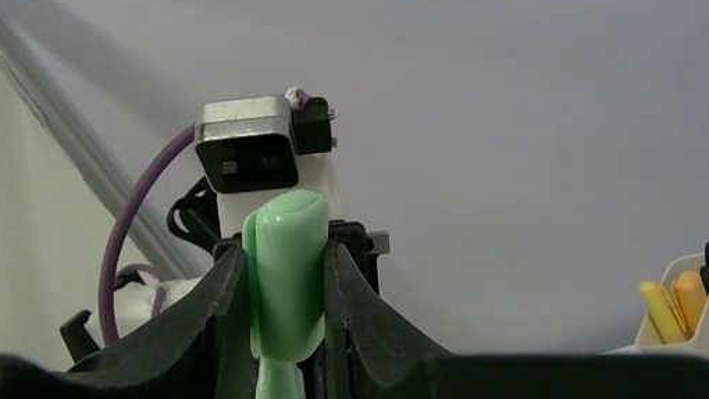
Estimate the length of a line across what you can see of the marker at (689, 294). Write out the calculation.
Physical size ≈ 4.0 cm
Endpoints: (683, 271), (698, 325)
Size in the image = √((698 − 683)² + (325 − 271)²) = 56 px
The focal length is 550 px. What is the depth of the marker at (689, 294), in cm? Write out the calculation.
Depth = focal length × physical size ÷ size in the image = 550 × 4.0 ÷ 56 = 39.3 cm
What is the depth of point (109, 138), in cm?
75.4
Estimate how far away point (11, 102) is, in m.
0.736
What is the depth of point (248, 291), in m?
0.134
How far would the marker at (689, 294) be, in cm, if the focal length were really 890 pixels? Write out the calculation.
Depth = focal length × physical size ÷ size in the image = 890 × 4.0 ÷ 56 = 63.6 cm
